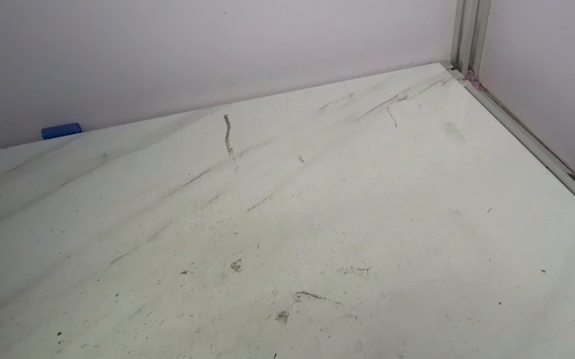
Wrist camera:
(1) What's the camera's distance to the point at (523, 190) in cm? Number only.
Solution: 29.6
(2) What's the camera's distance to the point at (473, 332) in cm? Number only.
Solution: 22.2
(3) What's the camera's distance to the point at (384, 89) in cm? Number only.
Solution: 44.0
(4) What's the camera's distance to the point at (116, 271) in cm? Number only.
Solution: 31.3
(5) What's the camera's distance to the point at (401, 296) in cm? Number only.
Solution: 25.0
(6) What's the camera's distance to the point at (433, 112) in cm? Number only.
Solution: 39.5
